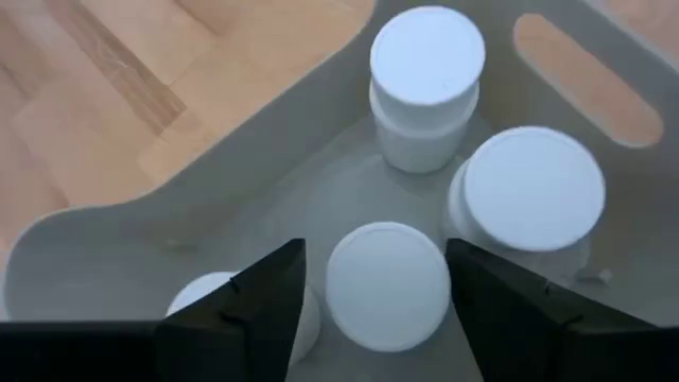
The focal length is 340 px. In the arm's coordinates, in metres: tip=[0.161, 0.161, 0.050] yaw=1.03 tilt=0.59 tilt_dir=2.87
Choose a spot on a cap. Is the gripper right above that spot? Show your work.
Cap: pixel (387, 288)
Spot straight below the gripper: (374, 250)
Offset right in the image ≈ 0.004 m
Offset up in the image ≈ -0.010 m
Image right, in the arm's axes = (cos(yaw), sin(yaw)) = (cos(1.03), sin(1.03)) = (0.515, 0.857)
Image up, in the arm's axes = (-sin(yaw), cos(yaw)) = (-0.857, 0.515)
Move = offset right · image right + offset up · image up = 0.004 · (0.515, 0.857) + (-0.010) · (-0.857, 0.515) = (0.011, -0.002) m
Goal = tip + move = (0.161, 0.161) + (0.011, -0.002) = (0.172, 0.159) m
Distance to move = √(0.011² + (-0.002)²) = 0.011 m
Lined up (within 0.02 m)? 0.011 < 0.02, so yes
